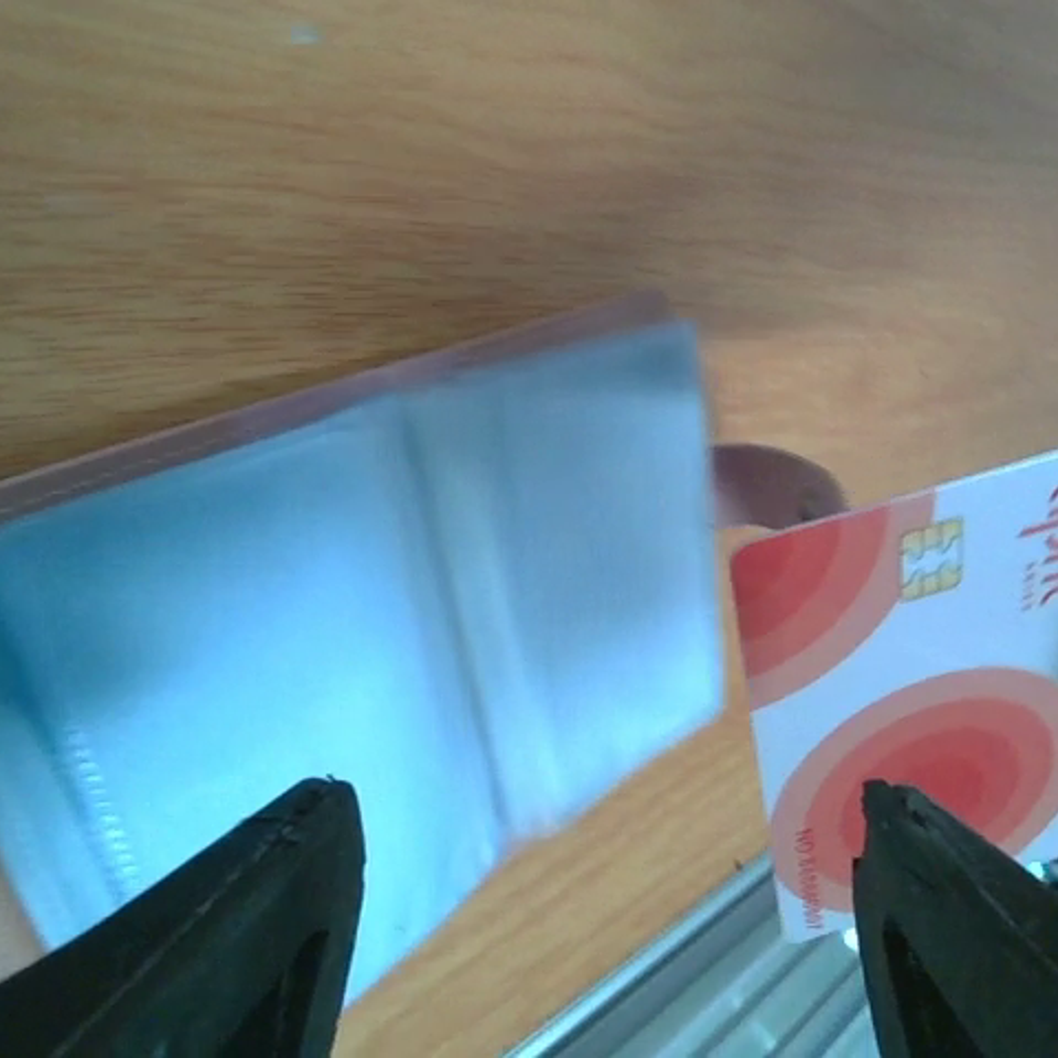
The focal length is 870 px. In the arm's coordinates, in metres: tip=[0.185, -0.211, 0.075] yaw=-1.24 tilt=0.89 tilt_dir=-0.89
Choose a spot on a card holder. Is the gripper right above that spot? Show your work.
Card holder: pixel (419, 578)
Spot straight below the gripper: (329, 697)
Error right in the picture ≈ 0.018 m
Error up in the picture ≈ 0.015 m
Picture right, in the arm's axes = (cos(yaw), sin(yaw)) = (cos(-1.24), sin(-1.24)) = (0.325, -0.946)
Picture up, in the arm's axes = (-sin(yaw), cos(yaw)) = (0.946, 0.325)
Move = error right × picture right + error up × picture up = 0.018 × (0.325, -0.946) + 0.015 × (0.946, 0.325) = (0.020, -0.012) m
Target = tip + move = (0.185, -0.211) + (0.020, -0.012) = (0.205, -0.223) m
Length of the move = √(0.020² + (-0.012)²) = 0.023 m
Lined up (within 0.02 m)? 0.023 ≥ 0.02, so no
